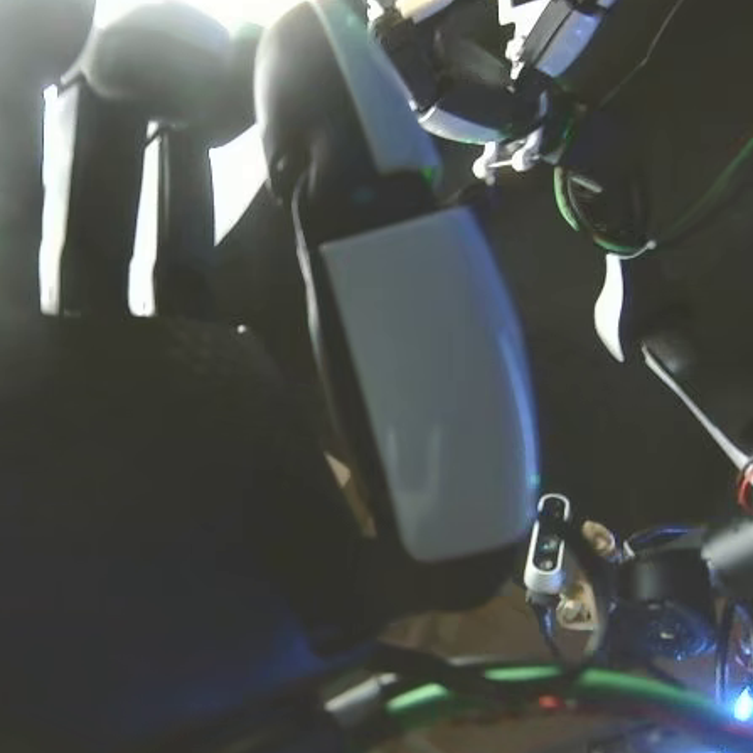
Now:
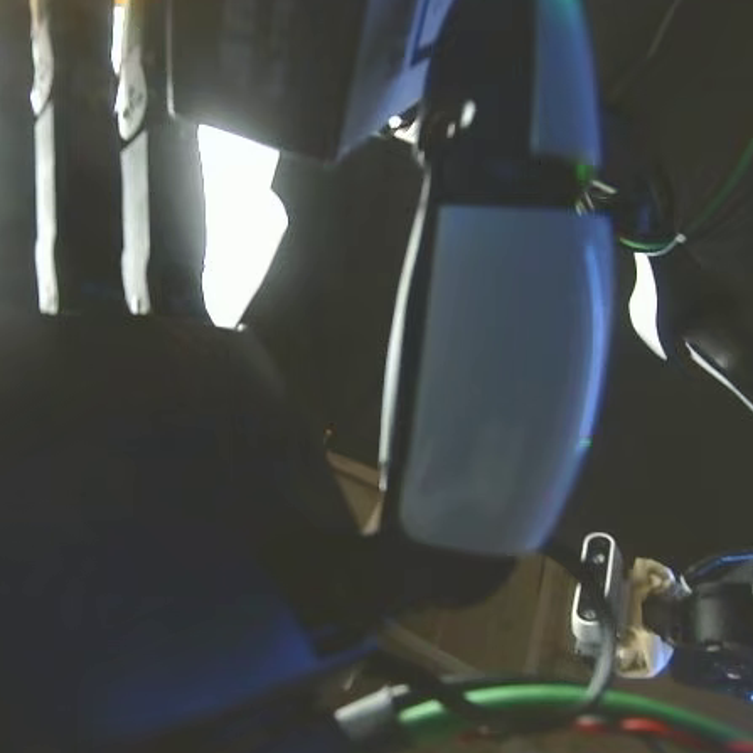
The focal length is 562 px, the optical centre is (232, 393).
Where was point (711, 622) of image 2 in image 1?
[652, 583]
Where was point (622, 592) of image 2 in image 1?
[571, 550]
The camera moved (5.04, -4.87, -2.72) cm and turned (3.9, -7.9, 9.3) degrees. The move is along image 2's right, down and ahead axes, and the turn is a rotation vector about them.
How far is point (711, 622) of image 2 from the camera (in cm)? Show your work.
Match in image 1: (652, 583)
Lens distortion: too large to triangulate
Depth: about 37.5 cm
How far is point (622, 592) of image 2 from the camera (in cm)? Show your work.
Match in image 1: (571, 550)
Lens distortion: too large to triangulate
Depth: about 42.1 cm
